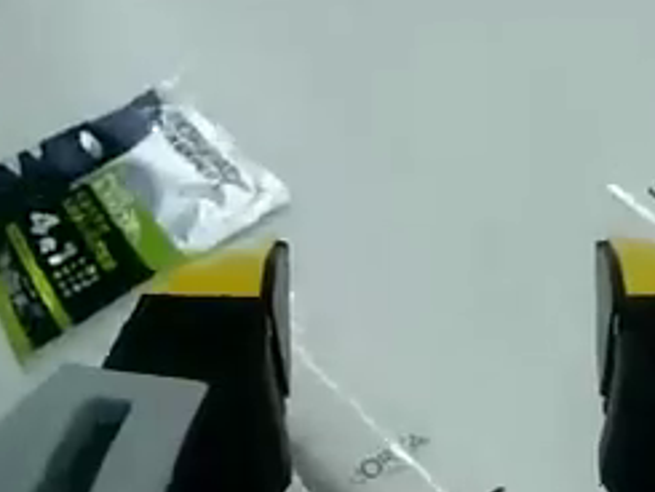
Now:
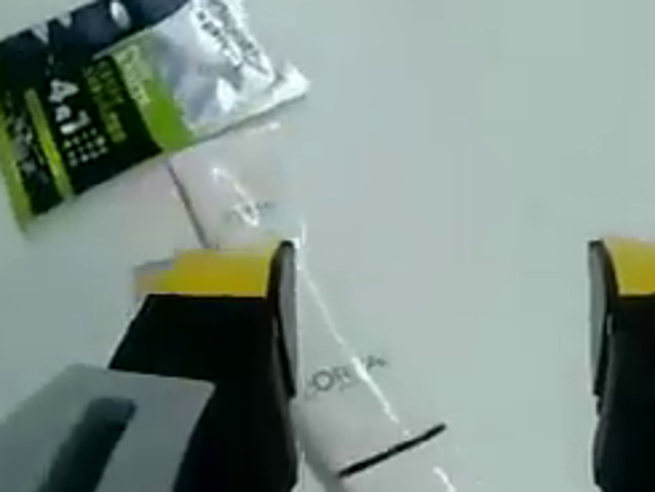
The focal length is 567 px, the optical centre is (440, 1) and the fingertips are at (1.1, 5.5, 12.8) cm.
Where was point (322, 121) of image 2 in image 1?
[309, 228]
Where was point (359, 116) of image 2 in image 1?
[344, 218]
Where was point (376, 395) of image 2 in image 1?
[421, 472]
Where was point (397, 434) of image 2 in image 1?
out of view
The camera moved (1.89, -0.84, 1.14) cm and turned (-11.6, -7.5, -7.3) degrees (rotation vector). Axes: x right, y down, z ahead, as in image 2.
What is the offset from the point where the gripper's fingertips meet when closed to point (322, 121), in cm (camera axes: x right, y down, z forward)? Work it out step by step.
Match in image 1: (309, 228)
Lens distortion: too large to triangulate
Depth ≈ 26.7 cm
Right of the camera ≈ -5.8 cm
Down from the camera ≈ 5.8 cm
Offset = (right, down, depth) - fingertips = (-5.8, 5.8, 26.7) - (1.1, 5.5, 12.8) = (-6.9, 0.3, 13.9) cm
Would closing now pinch that exact spot? no
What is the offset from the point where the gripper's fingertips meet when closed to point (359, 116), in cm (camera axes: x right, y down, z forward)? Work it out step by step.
Match in image 1: (344, 218)
Lens distortion: too large to triangulate
Depth ≈ 27.4 cm
Right of the camera ≈ -4.0 cm
Down from the camera ≈ 5.7 cm
Offset = (right, down, depth) - fingertips = (-4.0, 5.7, 27.4) - (1.1, 5.5, 12.8) = (-5.1, 0.2, 14.6) cm
Would closing now pinch that exact spot? no
